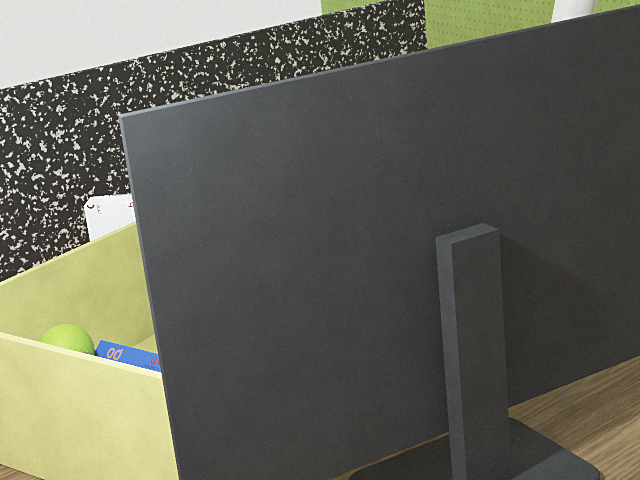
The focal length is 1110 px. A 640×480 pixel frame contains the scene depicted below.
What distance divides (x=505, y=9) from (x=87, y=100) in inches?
124.83

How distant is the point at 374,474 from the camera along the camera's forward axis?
1.16 m

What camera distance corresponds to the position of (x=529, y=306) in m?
1.12

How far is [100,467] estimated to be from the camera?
1166 millimetres

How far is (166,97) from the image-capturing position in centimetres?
205.6

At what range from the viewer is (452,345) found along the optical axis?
105.5 cm

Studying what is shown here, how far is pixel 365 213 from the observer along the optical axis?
990 mm

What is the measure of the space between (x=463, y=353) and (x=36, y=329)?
60.3 cm

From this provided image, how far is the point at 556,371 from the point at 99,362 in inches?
18.49

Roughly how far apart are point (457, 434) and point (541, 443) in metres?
0.14

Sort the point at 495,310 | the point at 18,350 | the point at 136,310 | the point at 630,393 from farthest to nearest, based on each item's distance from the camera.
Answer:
the point at 136,310 → the point at 630,393 → the point at 18,350 → the point at 495,310

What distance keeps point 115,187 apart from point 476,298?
3.669 ft

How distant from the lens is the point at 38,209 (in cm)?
193.0

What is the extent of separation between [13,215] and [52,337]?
2.360ft

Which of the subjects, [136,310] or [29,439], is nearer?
[29,439]

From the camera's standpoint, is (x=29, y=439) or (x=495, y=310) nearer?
(x=495, y=310)

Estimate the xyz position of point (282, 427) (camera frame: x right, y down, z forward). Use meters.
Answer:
(-0.034, 0.169, 1.003)

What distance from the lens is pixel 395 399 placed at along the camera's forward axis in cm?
106.0

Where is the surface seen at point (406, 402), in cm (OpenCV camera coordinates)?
(8.3, 15.6, 106.8)

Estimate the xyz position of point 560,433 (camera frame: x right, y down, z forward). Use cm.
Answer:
(26.4, 21.3, 122.0)

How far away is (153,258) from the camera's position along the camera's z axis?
0.90 meters

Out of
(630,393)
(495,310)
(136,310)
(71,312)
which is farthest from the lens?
(136,310)
